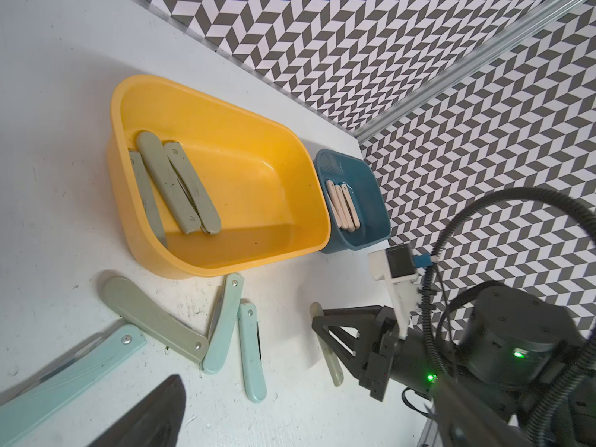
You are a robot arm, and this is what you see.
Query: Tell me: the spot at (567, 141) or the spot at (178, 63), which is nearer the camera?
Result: spot at (178, 63)
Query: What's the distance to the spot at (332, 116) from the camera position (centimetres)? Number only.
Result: 70.0
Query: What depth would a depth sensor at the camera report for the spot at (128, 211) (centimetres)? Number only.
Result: 18.9
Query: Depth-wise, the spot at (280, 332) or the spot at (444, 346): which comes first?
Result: spot at (444, 346)
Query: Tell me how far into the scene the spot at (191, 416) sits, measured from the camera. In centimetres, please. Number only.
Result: 21.4
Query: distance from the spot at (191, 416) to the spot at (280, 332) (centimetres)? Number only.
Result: 13.3
